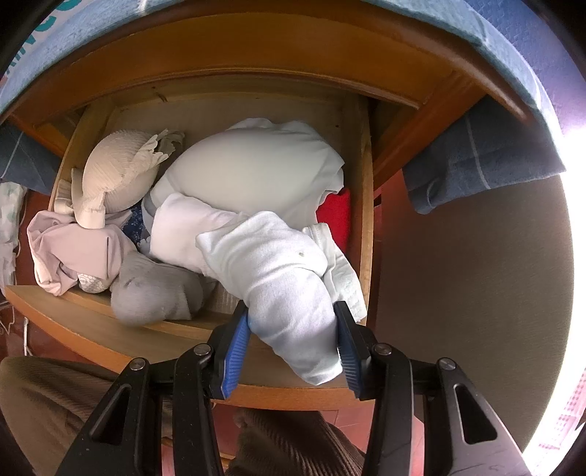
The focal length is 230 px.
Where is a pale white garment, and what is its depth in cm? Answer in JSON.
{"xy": [267, 263], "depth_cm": 10.3}
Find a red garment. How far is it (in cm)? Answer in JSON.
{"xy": [332, 212], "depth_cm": 17.6}
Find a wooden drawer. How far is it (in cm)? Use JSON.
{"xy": [196, 106], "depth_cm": 24.2}
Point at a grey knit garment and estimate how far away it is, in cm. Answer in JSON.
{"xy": [149, 291], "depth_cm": 12.9}
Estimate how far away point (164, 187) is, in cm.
18.9
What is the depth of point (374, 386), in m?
0.066
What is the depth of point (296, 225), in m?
0.172
